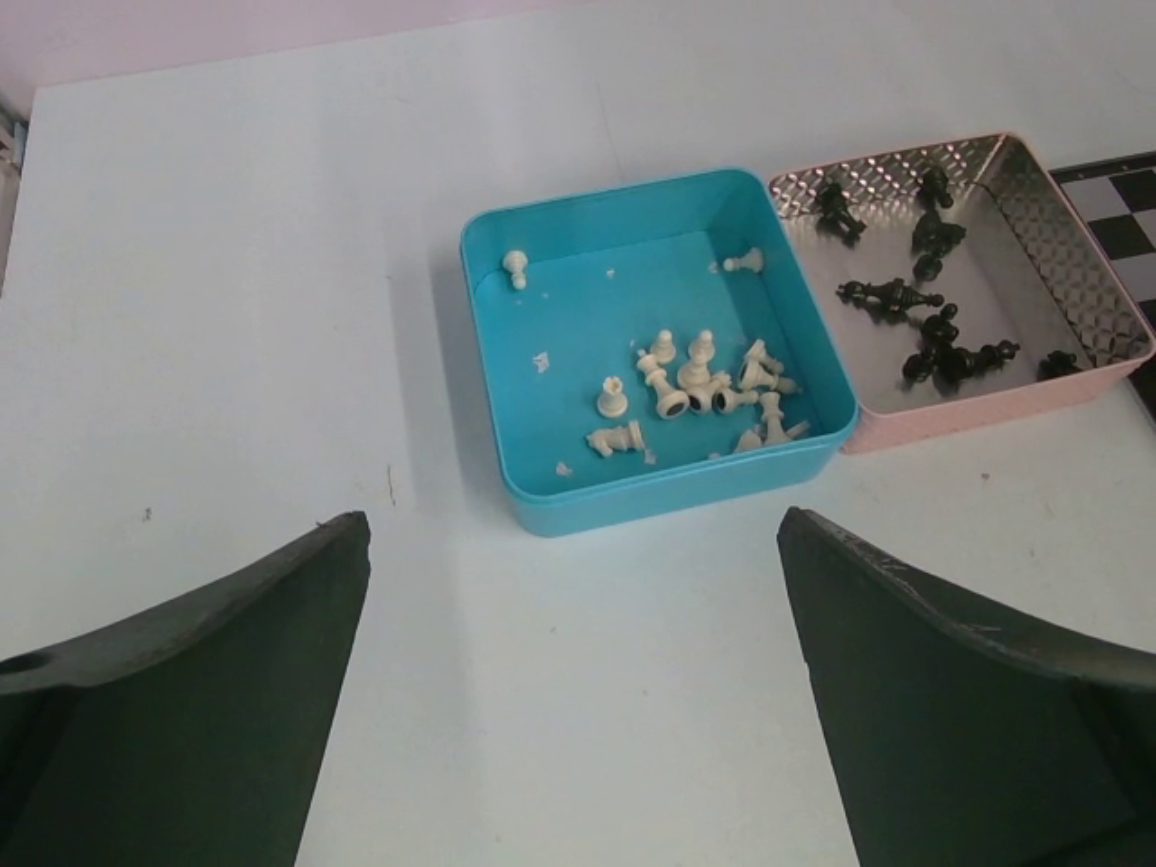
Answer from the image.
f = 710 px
**If the robot picked up the chessboard @ <1109, 194>, which horizontal direction would it need to carry it to reach the blue tray @ <624, 270>? Return JSON.**
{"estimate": "left"}

**is the blue tray @ <624, 270> narrow enough for a gripper opening of 9 cm? Return JSON.**
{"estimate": false}

